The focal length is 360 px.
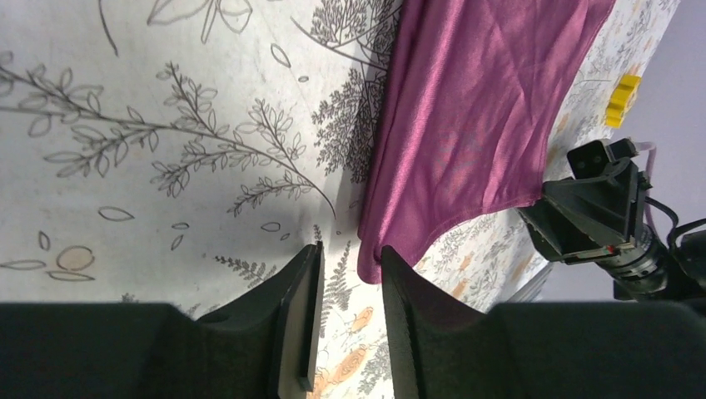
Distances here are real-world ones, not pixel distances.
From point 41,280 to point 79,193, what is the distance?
0.024m

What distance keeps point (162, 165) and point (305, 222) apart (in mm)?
62

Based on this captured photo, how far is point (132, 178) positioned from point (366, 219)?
0.100 metres

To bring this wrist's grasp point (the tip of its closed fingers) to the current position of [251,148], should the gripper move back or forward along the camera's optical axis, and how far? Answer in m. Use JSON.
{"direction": "back", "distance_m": 0.037}

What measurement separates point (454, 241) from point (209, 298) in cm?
19.7

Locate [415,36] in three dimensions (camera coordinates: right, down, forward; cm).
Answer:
(2.4, -6.5, 14.0)

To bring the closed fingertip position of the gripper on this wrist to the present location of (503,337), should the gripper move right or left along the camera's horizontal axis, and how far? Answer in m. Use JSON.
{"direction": "right", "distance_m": 0.016}

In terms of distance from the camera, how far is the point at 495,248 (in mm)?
374

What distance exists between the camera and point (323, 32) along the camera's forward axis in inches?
4.44

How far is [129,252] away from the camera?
0.098 metres

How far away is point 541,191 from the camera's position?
12.14 inches

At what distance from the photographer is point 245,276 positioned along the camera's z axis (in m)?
0.134

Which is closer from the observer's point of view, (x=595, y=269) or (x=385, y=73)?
(x=385, y=73)

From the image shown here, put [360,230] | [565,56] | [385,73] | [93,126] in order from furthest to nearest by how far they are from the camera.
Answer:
[565,56]
[360,230]
[385,73]
[93,126]

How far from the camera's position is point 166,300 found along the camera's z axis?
114 millimetres

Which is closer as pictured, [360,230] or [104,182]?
[104,182]

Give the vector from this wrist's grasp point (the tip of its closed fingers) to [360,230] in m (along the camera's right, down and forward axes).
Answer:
(0.005, -0.006, 0.023)

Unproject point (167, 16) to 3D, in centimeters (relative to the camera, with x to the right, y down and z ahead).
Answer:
(-4.3, -4.3, 8.1)

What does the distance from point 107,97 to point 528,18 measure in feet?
0.693

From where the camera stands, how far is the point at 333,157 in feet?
0.461

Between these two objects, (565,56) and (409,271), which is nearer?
(409,271)

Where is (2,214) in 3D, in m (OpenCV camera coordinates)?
(-0.075, 0.002, 0.075)

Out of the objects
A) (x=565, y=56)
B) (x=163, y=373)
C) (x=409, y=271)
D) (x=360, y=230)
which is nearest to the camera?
(x=163, y=373)

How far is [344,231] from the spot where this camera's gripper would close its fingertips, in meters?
0.018

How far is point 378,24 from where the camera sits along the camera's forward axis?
0.128 meters

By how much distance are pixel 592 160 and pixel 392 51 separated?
0.365 m

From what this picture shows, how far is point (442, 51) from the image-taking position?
0.145 meters
